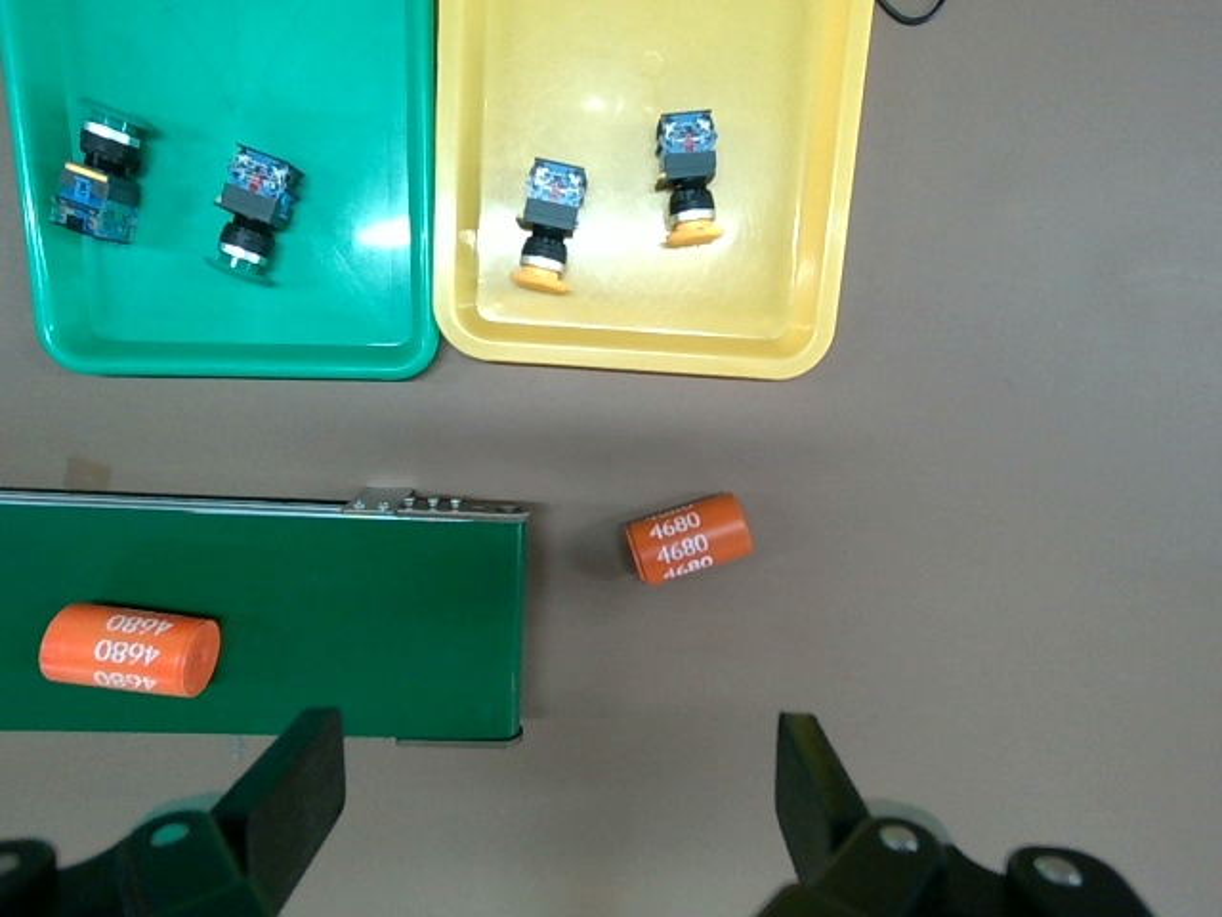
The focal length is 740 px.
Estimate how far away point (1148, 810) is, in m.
0.610
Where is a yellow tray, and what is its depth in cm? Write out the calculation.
Location: (569, 81)
Endpoints: (438, 182), (850, 190)
Span in pixels = √((850 - 438)² + (190 - 182)²) = 412 px
Real span ≈ 26.3 cm
Depth = focal length × real span / span in pixels = 740 × 26.3 / 412 = 47.2 cm
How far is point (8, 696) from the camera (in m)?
0.463
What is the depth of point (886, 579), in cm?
55.7
